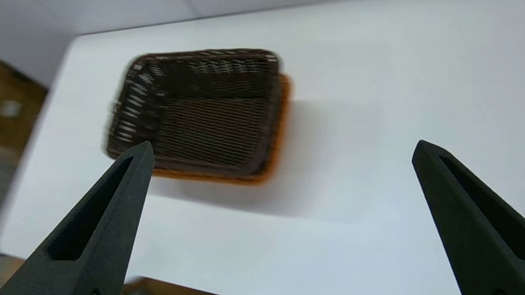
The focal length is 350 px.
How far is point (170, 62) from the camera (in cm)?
63.9
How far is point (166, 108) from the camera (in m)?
0.74
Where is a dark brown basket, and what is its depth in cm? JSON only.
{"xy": [198, 103], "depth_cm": 71.8}
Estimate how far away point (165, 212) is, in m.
0.69
